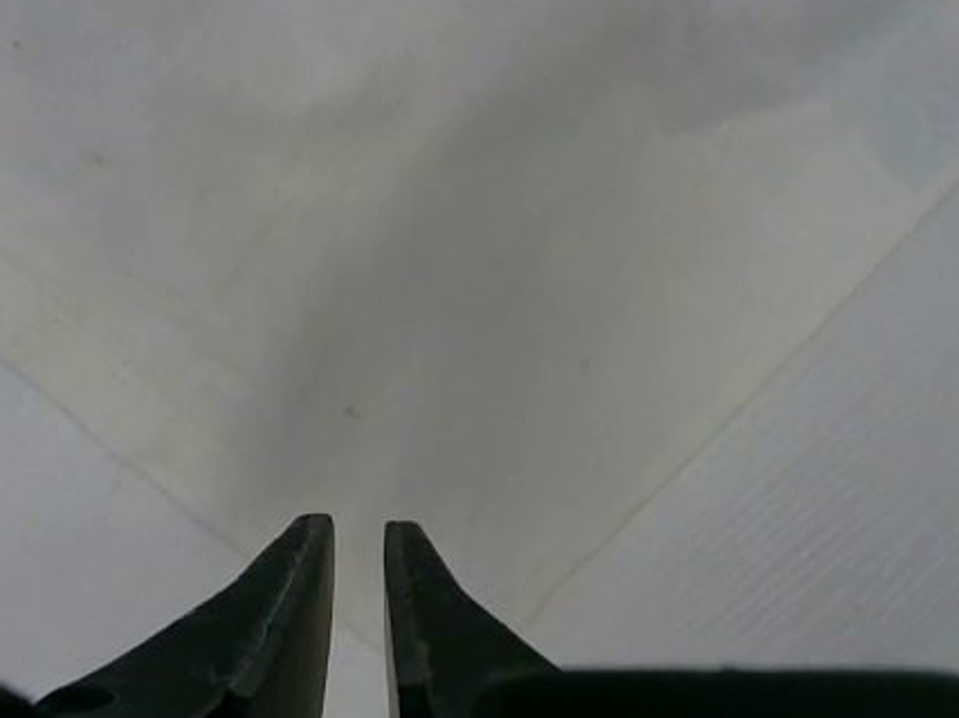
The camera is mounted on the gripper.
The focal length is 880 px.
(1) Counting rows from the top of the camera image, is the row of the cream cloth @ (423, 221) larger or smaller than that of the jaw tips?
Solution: smaller
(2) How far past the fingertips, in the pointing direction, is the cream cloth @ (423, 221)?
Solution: 3.7 in
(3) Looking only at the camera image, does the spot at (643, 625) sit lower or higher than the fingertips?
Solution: lower
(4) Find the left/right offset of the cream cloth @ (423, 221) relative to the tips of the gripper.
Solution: right: 0.5 in
